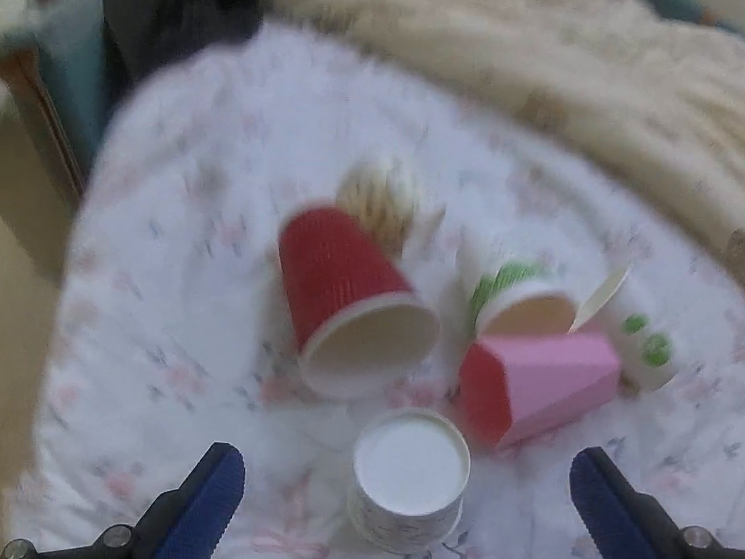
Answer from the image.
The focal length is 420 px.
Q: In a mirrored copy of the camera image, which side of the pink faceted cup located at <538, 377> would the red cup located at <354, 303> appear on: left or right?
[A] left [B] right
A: B
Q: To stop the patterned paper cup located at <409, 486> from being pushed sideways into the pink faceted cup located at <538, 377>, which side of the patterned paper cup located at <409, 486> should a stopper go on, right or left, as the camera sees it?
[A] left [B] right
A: B
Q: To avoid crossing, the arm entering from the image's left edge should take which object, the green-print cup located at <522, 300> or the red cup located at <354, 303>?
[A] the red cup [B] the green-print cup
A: A
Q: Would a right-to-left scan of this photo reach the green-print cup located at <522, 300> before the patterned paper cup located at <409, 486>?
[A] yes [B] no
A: A
